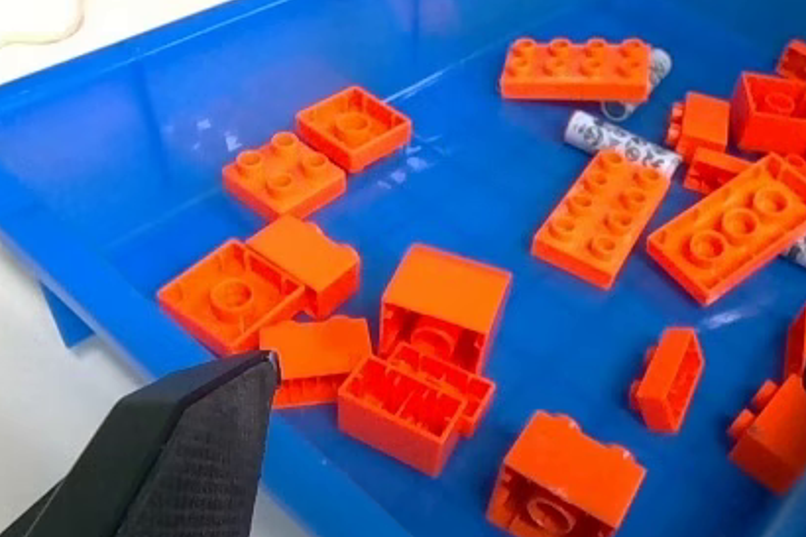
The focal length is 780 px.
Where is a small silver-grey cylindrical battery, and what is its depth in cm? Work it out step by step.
Location: (594, 136)
Opposite edges: (567, 124), (675, 170)
Span in pixels = sqrt((675 - 567)^2 + (170 - 124)^2) = 117 px
Real span: about 4.6 cm
Depth = focal length * real span / span in pixels = 780 * 4.6 / 117 = 30.7 cm
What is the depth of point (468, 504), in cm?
20.3
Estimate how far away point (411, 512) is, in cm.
19.9
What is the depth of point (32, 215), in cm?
17.6
